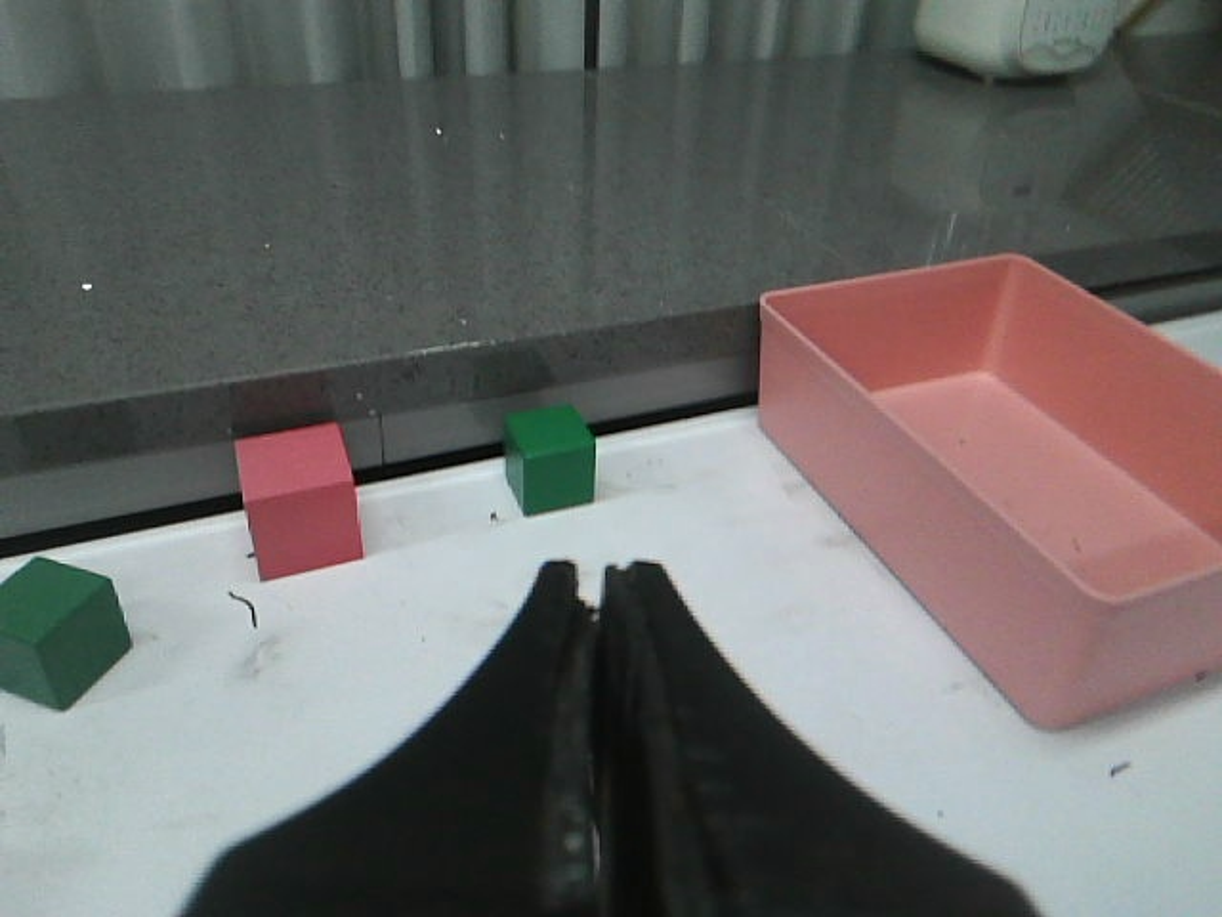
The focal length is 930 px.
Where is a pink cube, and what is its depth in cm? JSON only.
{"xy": [298, 491], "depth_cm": 52.3}
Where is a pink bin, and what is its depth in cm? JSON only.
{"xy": [1003, 430], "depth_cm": 70.3}
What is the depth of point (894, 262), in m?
0.729
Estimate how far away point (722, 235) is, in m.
0.762
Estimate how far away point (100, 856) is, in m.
0.406
